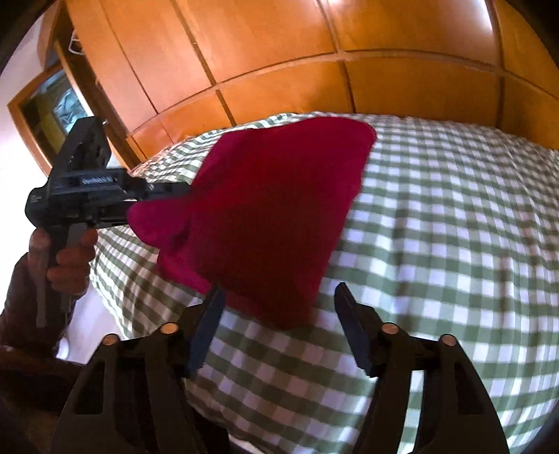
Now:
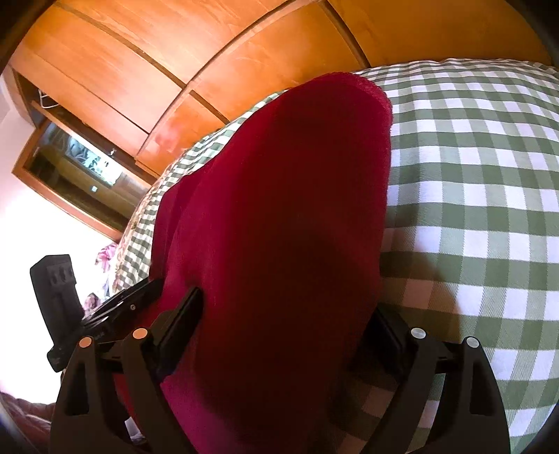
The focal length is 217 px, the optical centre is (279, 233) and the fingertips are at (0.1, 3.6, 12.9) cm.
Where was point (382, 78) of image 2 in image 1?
[374, 125]
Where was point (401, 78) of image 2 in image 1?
[386, 128]
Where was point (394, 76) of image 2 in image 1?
[382, 126]
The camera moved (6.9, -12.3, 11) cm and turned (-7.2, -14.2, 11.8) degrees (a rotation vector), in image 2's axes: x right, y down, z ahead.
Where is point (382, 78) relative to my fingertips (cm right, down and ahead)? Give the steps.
In image 1: (374, 125)
Lens distortion: too large to triangulate
Estimated depth ≈ 17.2 cm
Right of the camera ≈ 11.4 cm
Down from the camera ≈ -17.2 cm
Offset = (right, down, depth) - fingertips = (11.4, -17.2, 17.2) - (0.1, 3.6, 12.9) = (11.3, -20.8, 4.3) cm
Would the fingertips close on that exact spot? no
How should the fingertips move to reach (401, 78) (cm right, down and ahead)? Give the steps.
In image 1: (386, 128)
Lens distortion: too large to triangulate
Estimated depth ≈ 15.1 cm
Right of the camera ≈ 12.5 cm
Down from the camera ≈ -15.9 cm
Offset = (right, down, depth) - fingertips = (12.5, -15.9, 15.1) - (0.1, 3.6, 12.9) = (12.4, -19.5, 2.2) cm
Would the fingertips close on that exact spot? no
